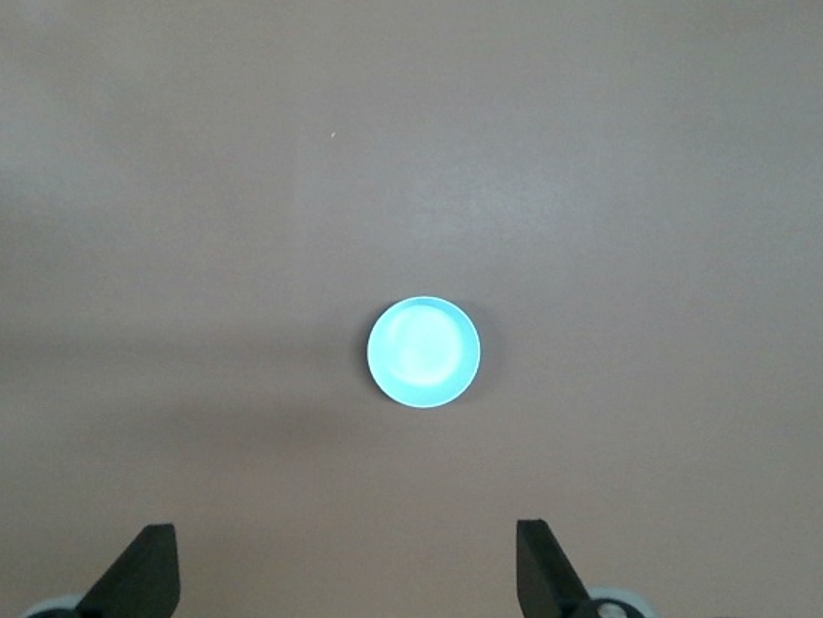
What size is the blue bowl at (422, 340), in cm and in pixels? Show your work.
Real size ≈ 12.2 cm
Edge pixels: (367, 352), (479, 352)
Size in pixels = 479 - 367 = 112 px
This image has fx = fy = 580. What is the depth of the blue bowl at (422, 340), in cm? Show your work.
Distance from the camera = focal length × real size / size in pixels = 580 × 12.2 / 112 = 63.2 cm
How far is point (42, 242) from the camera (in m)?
0.646
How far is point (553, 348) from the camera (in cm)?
65.9
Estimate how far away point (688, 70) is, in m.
0.620
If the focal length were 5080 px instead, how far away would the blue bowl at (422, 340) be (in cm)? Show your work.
Distance from the camera = focal length × real size / size in pixels = 5080 × 12.2 / 112 = 553.4 cm
